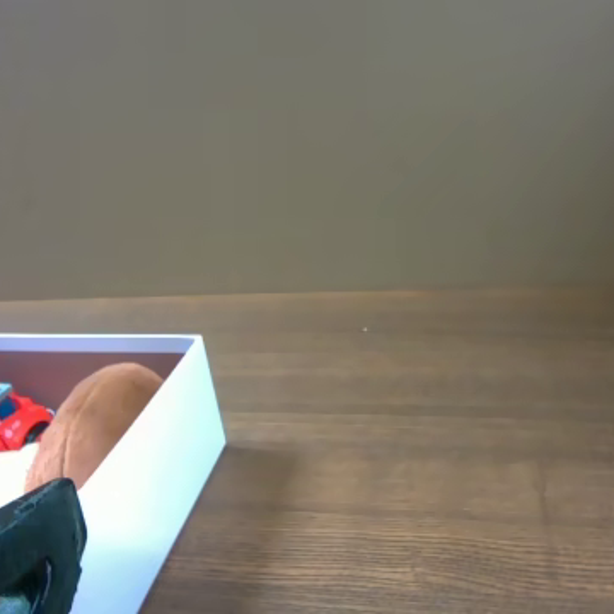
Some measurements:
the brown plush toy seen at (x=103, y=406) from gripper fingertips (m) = 0.261
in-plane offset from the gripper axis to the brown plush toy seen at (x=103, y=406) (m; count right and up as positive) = (-0.147, -0.110)
